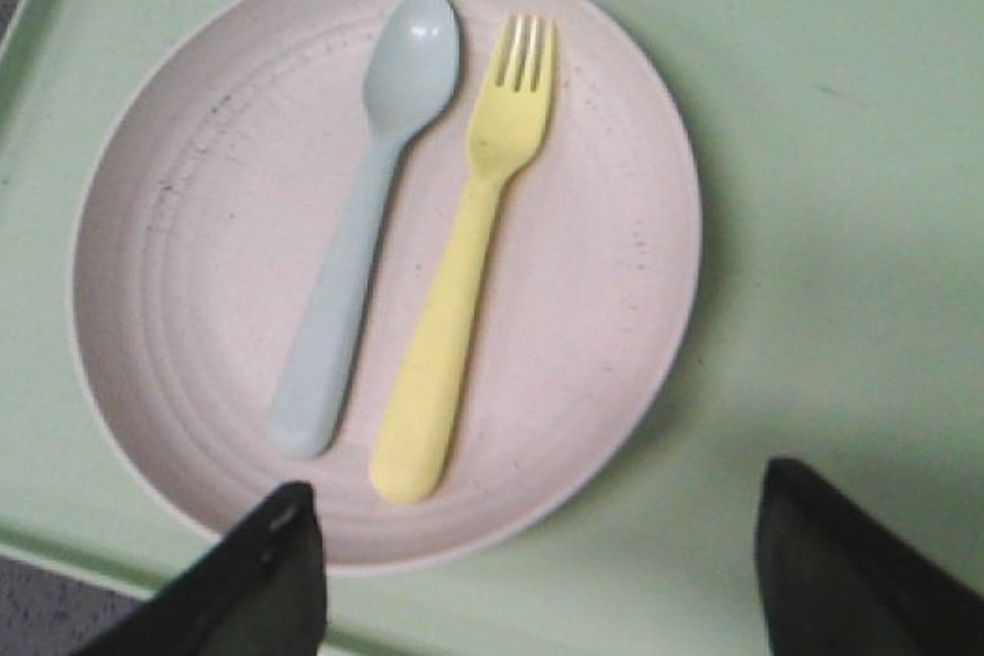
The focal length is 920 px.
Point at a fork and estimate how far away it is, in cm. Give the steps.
Pixel: (508, 122)
Opposite edges: (397, 504), (539, 18)
Apparent span = √((539 − 397)² + (504 − 18)²) = 506 px
Physical span ≈ 16.4 cm
Depth = focal length × physical span ÷ apparent span = 920 × 16.4 ÷ 506 = 29.8 cm
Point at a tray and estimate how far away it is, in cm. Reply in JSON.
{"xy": [896, 79], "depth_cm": 29.7}
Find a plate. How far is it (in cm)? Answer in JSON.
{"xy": [222, 178], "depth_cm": 32.8}
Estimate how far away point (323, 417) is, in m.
0.286
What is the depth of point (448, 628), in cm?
27.2
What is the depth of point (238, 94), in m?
0.333
